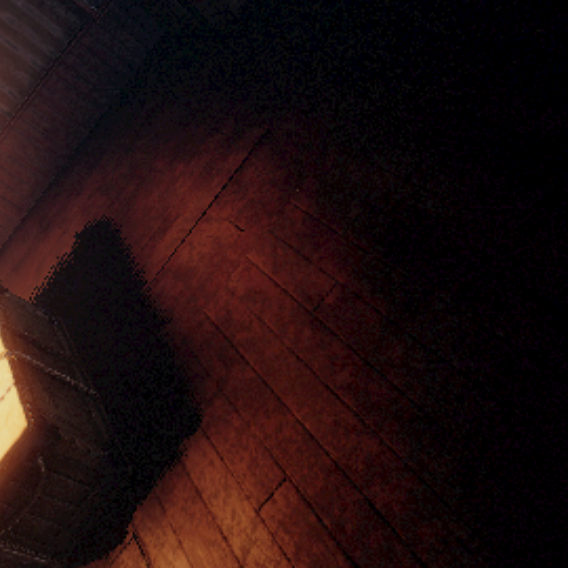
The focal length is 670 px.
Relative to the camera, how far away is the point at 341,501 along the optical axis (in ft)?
12.0

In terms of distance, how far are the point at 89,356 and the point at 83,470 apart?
1298mm

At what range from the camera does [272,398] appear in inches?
166

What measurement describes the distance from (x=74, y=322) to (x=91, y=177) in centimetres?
189

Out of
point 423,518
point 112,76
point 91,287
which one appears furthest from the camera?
point 112,76

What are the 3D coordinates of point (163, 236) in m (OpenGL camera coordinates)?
(-1.04, 0.40, -5.69)

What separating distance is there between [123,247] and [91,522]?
92.6 inches

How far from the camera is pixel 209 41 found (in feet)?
22.4

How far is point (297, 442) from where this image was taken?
3966mm

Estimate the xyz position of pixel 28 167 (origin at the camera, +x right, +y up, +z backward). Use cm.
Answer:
(-304, 136, -755)

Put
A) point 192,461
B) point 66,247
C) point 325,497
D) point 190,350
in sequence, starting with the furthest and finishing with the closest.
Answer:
point 66,247 > point 190,350 > point 192,461 > point 325,497

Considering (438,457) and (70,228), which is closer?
(438,457)

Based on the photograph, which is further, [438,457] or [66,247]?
[66,247]

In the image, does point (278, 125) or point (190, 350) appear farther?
point (278, 125)

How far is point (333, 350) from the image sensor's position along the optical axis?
4090 mm

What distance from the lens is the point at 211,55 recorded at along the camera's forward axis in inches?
261

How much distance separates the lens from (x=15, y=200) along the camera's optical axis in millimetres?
7656

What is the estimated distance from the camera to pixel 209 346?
473 centimetres

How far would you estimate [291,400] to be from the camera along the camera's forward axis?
13.5 feet

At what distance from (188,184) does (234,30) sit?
1.89 metres

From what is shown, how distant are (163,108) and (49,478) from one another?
12.9 feet

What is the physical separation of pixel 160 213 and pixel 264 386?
7.26ft

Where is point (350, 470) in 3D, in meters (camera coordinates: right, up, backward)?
(0.28, -0.89, -3.71)
